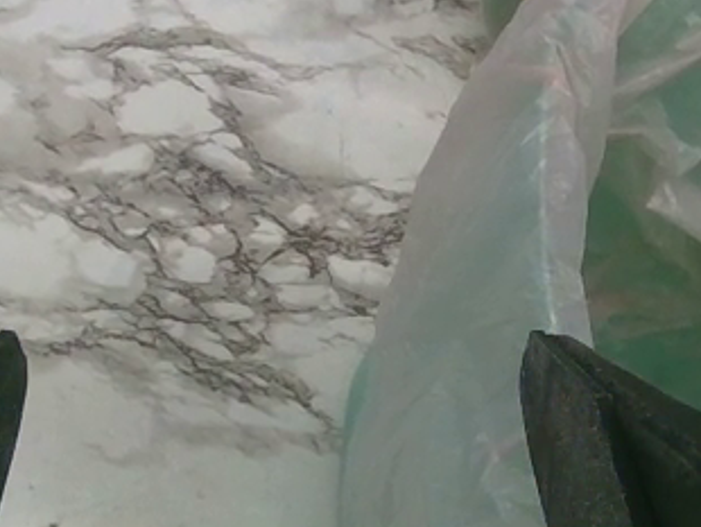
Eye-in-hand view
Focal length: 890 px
Point 279,317 is at a depth of forty-six centimetres.
Point 593,430 is at a depth of eleven centimetres.
Point 641,360 is at a depth of forty-two centimetres.
Point 333,263 is at a depth of forty-eight centimetres.
Point 559,464 is at a depth of thirteen centimetres.
Point 489,218 is at a depth of twenty-one centimetres.
Point 50,363 has a depth from the camera of forty-two centimetres.
